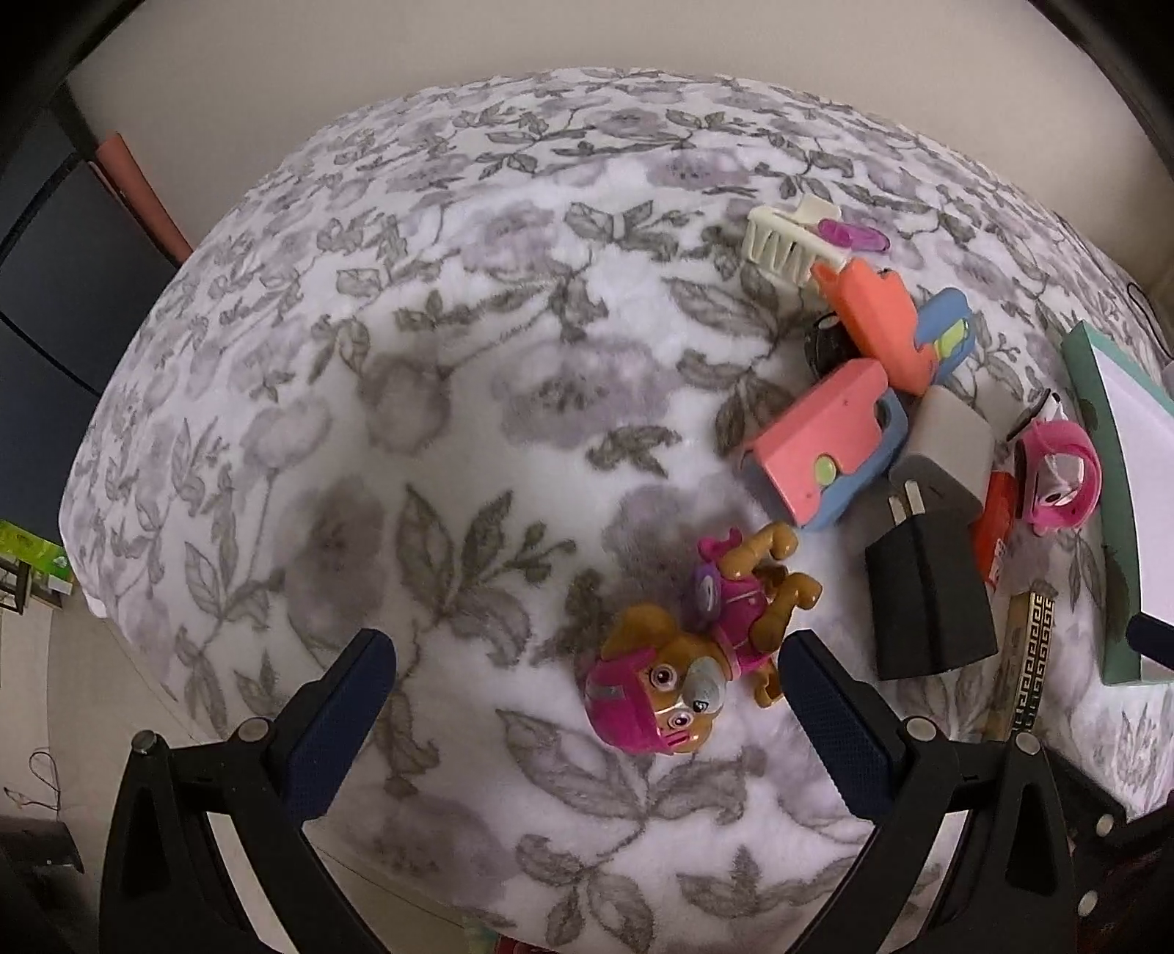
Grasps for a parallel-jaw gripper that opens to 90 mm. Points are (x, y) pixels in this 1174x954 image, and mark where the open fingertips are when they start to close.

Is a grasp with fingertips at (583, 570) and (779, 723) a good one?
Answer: Yes

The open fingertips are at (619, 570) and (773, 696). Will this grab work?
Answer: Yes

